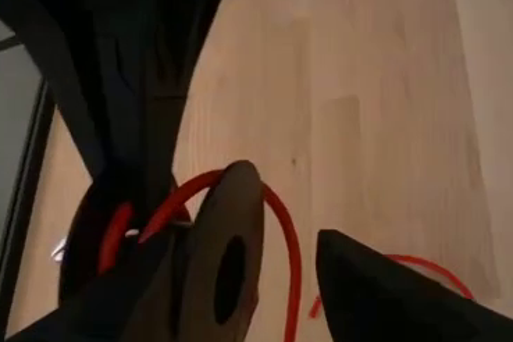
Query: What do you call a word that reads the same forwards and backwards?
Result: A palindrome
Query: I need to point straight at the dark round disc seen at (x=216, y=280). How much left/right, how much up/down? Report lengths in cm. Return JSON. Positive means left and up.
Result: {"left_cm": 0.8, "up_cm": -1.3}
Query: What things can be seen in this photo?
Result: Red cord, dark discs, black gripper parts, wooden surface
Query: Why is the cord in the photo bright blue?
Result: The cord isn't blue; it is red.
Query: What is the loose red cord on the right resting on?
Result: The wooden surface
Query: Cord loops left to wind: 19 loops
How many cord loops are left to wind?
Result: There are 19 loops left to wind.
